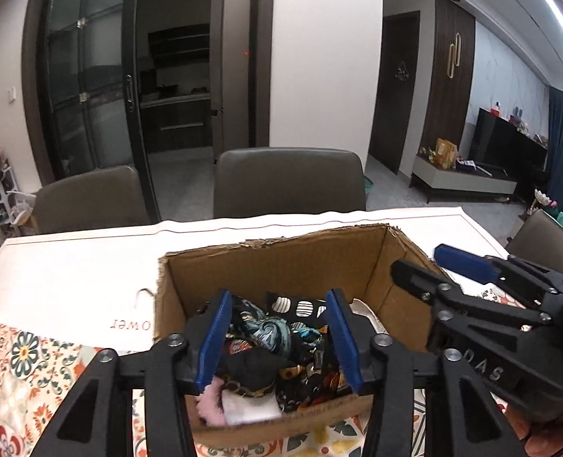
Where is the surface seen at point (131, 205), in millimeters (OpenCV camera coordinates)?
(-349, -56, 488)

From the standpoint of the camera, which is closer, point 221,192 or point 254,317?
point 254,317

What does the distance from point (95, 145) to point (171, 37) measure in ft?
7.378

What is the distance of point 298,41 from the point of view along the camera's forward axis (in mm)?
936

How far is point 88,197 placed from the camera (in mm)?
459

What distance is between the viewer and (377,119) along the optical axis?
9.755 ft

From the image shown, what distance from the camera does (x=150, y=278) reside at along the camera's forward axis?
1.183 ft

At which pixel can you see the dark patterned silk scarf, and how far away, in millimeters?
[265,335], 197 millimeters

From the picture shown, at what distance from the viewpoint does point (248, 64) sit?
109.9 centimetres

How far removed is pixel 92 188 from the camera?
1.501ft

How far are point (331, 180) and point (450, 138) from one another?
100.94 inches

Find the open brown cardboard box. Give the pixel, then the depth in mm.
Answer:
(281, 264), 229 mm

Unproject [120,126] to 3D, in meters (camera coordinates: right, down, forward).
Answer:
(-0.935, -0.600, 1.105)

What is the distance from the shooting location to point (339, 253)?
9.58 inches

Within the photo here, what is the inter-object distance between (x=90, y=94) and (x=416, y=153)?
9.555ft

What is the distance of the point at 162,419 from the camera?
0.137 feet

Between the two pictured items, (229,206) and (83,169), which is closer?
(229,206)

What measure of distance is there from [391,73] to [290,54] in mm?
2319

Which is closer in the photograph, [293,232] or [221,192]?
[293,232]
